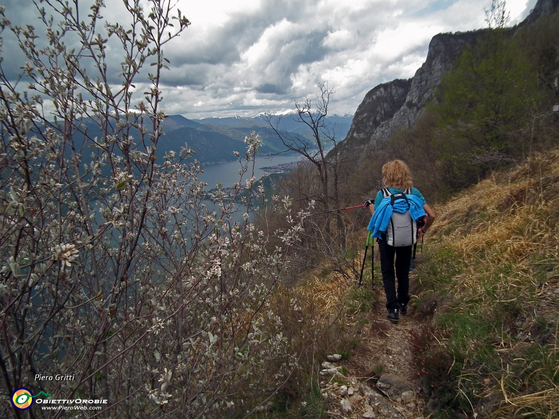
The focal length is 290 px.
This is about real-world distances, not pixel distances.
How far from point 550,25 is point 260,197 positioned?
21.8 meters

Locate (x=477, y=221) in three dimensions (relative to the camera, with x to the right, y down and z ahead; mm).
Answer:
(3942, 247, 5672)

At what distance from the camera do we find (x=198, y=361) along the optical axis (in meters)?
2.37

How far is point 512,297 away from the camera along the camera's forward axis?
300cm

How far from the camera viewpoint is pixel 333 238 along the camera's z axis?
7938 mm

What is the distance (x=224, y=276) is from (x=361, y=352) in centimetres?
208

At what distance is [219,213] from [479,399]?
2.89 m

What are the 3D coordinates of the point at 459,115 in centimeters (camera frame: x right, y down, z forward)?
(681, -357, 1080)

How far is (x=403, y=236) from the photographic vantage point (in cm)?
361

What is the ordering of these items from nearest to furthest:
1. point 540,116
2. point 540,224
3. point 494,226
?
1. point 540,224
2. point 494,226
3. point 540,116

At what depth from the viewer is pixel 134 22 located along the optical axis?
6.55 feet

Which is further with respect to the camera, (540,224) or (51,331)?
(540,224)

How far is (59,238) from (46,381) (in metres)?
1.27

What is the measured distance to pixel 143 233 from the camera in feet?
9.47

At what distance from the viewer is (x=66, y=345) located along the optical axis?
2.52 meters

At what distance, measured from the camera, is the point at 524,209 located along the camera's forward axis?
4566 mm

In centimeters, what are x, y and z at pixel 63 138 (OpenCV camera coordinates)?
(-166, -54, 219)

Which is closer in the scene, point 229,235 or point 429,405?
point 429,405

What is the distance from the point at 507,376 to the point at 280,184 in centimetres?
1904

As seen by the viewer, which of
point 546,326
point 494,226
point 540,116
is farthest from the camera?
point 540,116

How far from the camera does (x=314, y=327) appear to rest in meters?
3.90

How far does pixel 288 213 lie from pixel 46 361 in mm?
2647

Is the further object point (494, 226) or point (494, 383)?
point (494, 226)
